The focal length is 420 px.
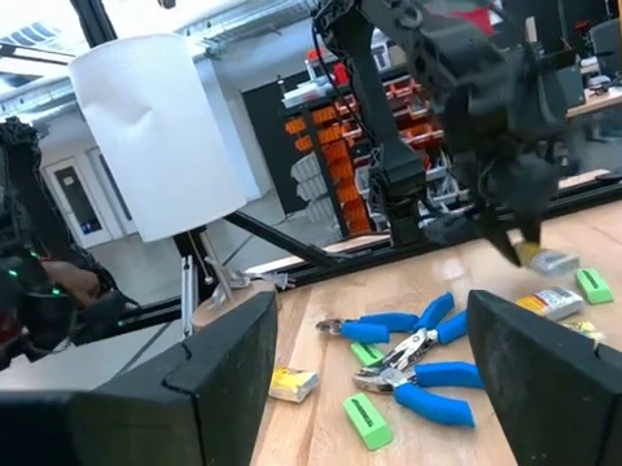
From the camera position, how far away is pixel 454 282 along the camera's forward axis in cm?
54.5

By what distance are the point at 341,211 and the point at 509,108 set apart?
2.48 m

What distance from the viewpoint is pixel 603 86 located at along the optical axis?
82.63 inches

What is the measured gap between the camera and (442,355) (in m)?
0.41

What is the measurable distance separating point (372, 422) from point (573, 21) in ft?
17.11

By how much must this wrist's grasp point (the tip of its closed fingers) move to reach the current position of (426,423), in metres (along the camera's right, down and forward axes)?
(0.078, 0.135, 0.224)

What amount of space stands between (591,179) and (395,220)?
335 millimetres

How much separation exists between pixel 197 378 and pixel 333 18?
613 mm

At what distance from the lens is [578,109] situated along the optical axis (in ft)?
6.39

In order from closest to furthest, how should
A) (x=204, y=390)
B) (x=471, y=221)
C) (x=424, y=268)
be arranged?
(x=204, y=390)
(x=471, y=221)
(x=424, y=268)

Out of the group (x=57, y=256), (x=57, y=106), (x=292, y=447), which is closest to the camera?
(x=292, y=447)

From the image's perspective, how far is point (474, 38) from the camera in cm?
40.7

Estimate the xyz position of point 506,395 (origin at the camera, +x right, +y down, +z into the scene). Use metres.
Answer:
(0.041, 0.034, 0.085)

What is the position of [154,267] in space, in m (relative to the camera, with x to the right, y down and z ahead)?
(-1.546, 0.343, 4.251)

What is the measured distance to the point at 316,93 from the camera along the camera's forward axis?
261.8 cm

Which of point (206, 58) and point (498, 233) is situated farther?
point (206, 58)

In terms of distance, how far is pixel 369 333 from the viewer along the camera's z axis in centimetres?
44.9

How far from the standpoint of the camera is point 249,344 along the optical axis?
8.0 cm

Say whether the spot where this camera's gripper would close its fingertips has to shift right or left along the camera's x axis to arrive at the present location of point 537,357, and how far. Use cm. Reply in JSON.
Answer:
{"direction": "right", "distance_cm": 2.5}

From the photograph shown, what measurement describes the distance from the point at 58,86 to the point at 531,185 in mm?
5711

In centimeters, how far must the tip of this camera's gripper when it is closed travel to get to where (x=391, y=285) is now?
50.6

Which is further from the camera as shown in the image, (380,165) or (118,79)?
(380,165)

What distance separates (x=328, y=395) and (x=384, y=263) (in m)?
0.31

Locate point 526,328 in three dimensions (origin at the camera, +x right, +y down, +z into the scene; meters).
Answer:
(0.042, 0.019, 0.079)

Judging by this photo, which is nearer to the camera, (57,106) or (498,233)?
(498,233)

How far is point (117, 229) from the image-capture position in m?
5.06

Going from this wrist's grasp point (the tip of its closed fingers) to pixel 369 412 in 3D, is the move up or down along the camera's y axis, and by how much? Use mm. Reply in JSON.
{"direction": "down", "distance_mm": 133}
